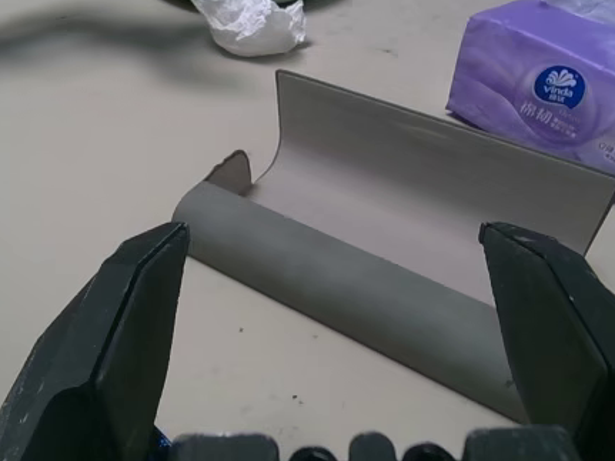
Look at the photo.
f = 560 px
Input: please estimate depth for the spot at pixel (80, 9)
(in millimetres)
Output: About 448 mm.
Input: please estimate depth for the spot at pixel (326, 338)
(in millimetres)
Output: About 218 mm.
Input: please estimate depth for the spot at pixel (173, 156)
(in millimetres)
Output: About 301 mm.
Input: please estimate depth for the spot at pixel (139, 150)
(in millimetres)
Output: About 303 mm.
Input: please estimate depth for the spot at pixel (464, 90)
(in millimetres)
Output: About 327 mm.
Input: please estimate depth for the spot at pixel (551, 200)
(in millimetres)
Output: About 232 mm.
